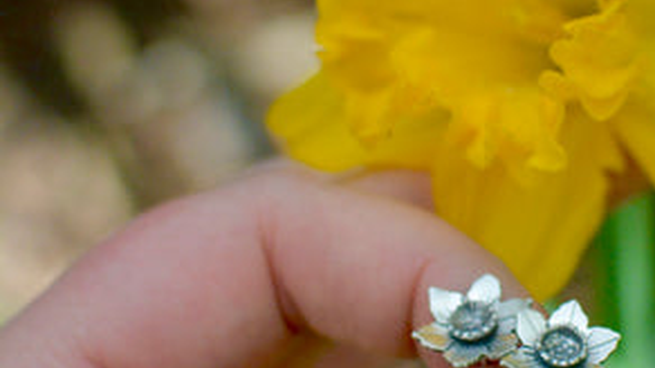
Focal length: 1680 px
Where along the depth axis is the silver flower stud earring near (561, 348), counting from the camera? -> 0.181 m
